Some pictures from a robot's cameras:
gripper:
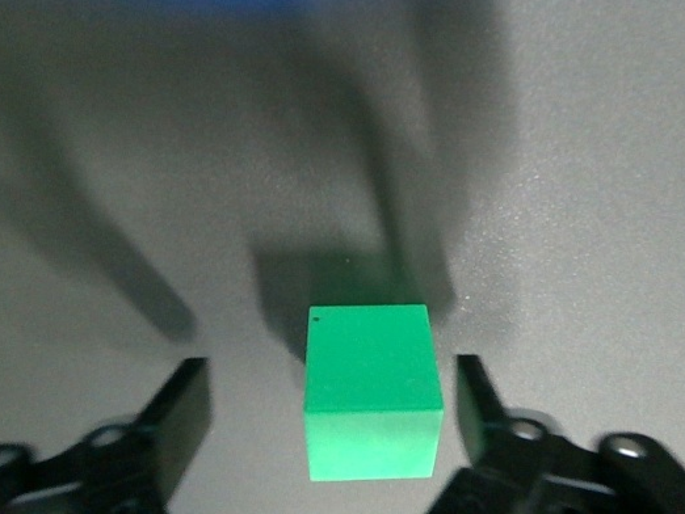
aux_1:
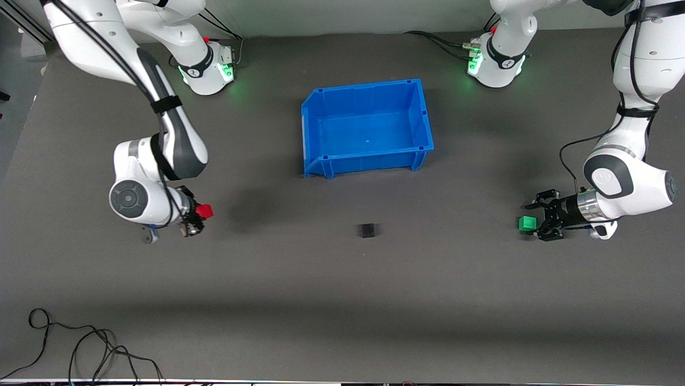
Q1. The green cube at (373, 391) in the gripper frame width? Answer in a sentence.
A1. From the image, the width of the green cube at (373, 391) in the gripper frame is estimated at 0.033 m.

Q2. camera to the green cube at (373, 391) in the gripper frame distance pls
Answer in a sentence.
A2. The depth at the green cube at (373, 391) in the gripper frame is 0.126 m.

